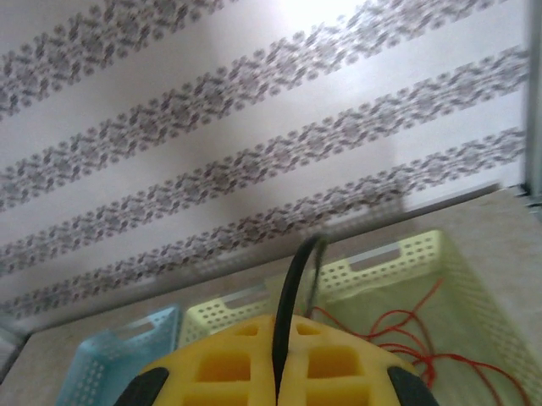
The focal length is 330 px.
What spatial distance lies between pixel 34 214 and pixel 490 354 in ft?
2.55

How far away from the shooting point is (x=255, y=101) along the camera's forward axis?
0.51 m

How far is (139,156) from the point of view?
1.857ft

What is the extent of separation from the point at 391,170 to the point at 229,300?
359 millimetres

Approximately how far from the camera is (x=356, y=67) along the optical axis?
482 mm

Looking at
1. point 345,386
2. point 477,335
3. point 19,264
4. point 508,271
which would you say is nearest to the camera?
point 345,386

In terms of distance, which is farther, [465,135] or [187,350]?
[465,135]

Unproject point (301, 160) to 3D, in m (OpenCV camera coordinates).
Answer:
(0.051, -0.080, 0.574)

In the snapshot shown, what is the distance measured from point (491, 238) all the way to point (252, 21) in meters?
0.48

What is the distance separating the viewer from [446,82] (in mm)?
494

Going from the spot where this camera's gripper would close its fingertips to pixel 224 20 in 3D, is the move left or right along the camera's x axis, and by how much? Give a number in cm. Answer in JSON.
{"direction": "left", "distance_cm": 6.3}

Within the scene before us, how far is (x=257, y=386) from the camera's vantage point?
0.192 feet

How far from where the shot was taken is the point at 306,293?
51.0 cm

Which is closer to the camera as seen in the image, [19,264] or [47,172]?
[47,172]

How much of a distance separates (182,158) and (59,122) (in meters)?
0.20

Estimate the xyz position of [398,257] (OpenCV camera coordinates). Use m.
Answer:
(0.191, 0.077, 0.499)

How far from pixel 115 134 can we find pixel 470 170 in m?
0.61

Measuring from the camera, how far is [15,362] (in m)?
0.77

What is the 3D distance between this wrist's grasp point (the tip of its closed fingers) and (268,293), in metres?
0.46

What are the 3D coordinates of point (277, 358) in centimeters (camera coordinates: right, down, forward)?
(0.1, 3.1, 6.8)

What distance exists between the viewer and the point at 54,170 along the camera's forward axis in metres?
0.58

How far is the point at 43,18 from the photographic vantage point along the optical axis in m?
0.44

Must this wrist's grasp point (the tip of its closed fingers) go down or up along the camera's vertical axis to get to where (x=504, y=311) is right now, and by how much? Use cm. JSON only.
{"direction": "down", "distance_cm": 7.9}

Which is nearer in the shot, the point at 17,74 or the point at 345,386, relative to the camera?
the point at 345,386

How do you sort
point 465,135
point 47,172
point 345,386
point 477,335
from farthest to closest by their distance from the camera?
point 47,172 > point 465,135 > point 477,335 > point 345,386

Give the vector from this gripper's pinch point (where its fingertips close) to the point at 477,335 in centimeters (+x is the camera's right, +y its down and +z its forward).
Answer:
(26.3, 12.9, 32.8)

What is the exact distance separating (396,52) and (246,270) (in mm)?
478
